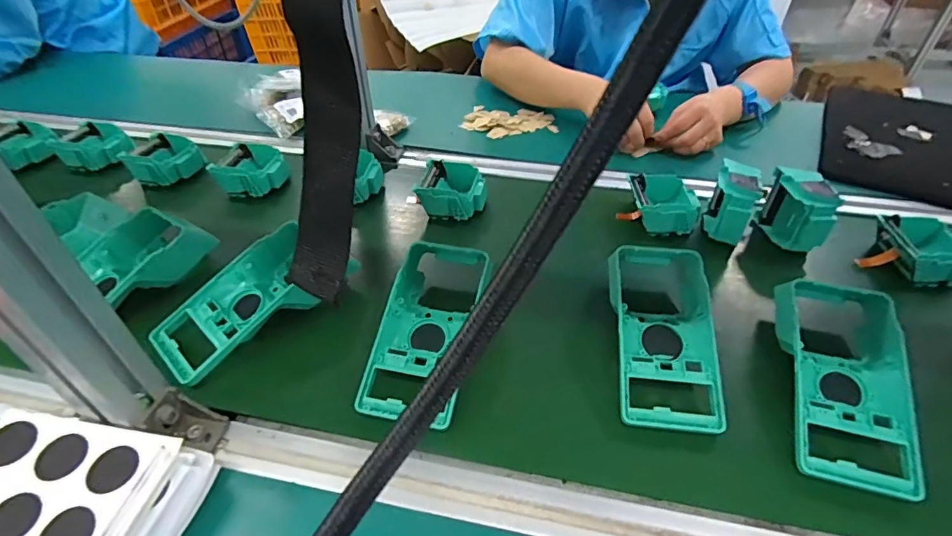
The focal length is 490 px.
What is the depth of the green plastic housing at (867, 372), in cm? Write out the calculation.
Edge pixels: (835, 284), (867, 491)
Real span: about 17.3 cm
Span in pixels = sqrt((867 - 835)^2 + (491 - 284)^2) = 209 px
Distance = focal length * real span / span in pixels = 490 * 17.3 / 209 = 40.6 cm
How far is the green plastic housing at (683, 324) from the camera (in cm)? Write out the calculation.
Edge pixels: (658, 247), (673, 430)
Real span: about 16.3 cm
Span in pixels = sqrt((673 - 658)^2 + (430 - 247)^2) = 184 px
Distance = focal length * real span / span in pixels = 490 * 16.3 / 184 = 43.4 cm
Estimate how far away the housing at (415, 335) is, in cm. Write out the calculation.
Edge pixels: (442, 244), (394, 420)
Real span: about 16.7 cm
Span in pixels = sqrt((442 - 394)^2 + (420 - 244)^2) = 182 px
Distance = focal length * real span / span in pixels = 490 * 16.7 / 182 = 45.0 cm
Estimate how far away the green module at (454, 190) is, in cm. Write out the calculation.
Edge pixels: (413, 190), (487, 190)
Real span: about 9.3 cm
Span in pixels = 487 - 413 = 74 px
Distance = focal length * real span / span in pixels = 490 * 9.3 / 74 = 61.6 cm
